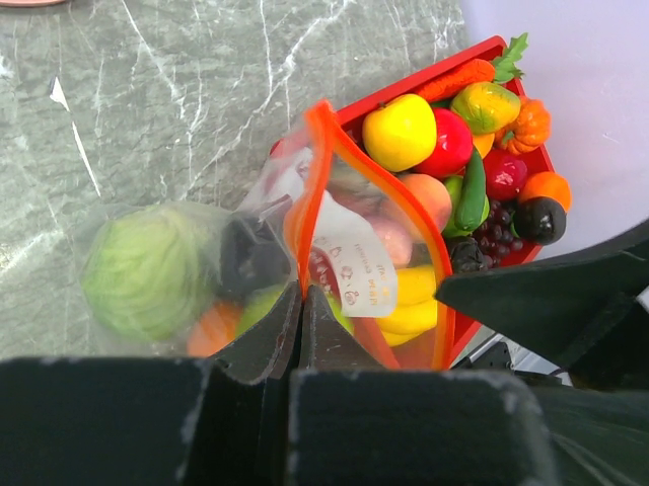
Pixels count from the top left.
Operator: Please determine how far apart the spot at (166,175) and the spot at (364,109) are. [millimeters] Tell me briefly.
Robot: Approximately 200 mm.
Operator: How far into the scene is the spot at (643,355), counting from the camera? [millimeters] Tell me briefly.
Robot: 167 mm or so.
Operator: dist the spot at (166,244) to the spot at (643,355)? [millimeters] Tell me briefly.
Robot: Straight line: 266 mm.
Operator: So how far away from us is the spot at (507,76) in this picture? [millimeters] Tell me briefly.
Robot: Looks like 520 mm.
Operator: The spot at (313,298) and the spot at (364,109): which one is nearer to the camera? Tell me briefly.
Robot: The spot at (313,298) is the nearer one.
Operator: Compare the depth of the spot at (451,104) and the spot at (166,244); which is closer to the camera? Tell me briefly.
Robot: The spot at (166,244) is the nearer one.
